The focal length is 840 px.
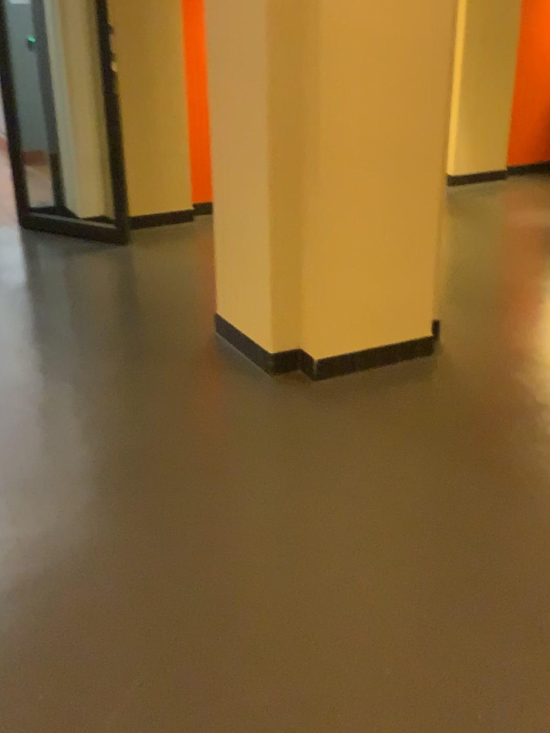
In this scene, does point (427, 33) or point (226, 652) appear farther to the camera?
point (427, 33)

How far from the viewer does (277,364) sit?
341 cm

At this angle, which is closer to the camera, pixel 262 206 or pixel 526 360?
pixel 262 206

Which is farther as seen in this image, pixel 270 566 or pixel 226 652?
pixel 270 566

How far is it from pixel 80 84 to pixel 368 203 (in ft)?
8.02

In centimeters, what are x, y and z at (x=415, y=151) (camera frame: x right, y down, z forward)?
(53, -81, 313)

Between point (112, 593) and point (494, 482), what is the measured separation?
1.20 m

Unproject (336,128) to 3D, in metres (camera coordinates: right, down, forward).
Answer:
(0.22, -0.85, 2.96)

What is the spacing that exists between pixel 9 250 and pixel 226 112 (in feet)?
7.47

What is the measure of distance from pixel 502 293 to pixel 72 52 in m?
2.74

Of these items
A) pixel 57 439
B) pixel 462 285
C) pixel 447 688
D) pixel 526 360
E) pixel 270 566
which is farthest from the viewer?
pixel 462 285

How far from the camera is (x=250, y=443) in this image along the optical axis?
9.37ft

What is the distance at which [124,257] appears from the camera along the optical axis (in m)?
4.89

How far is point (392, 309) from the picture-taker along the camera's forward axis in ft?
11.1

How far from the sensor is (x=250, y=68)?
3.00 m

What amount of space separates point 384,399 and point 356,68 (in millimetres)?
1194

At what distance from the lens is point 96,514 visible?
248 centimetres

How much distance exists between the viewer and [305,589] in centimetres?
216

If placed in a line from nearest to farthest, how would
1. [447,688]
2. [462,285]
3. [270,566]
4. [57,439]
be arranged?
[447,688] → [270,566] → [57,439] → [462,285]

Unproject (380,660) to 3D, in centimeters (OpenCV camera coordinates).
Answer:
(24, 66, 193)

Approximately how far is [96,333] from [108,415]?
84 cm

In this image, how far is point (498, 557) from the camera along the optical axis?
89.3 inches

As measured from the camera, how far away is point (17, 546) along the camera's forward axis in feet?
7.69
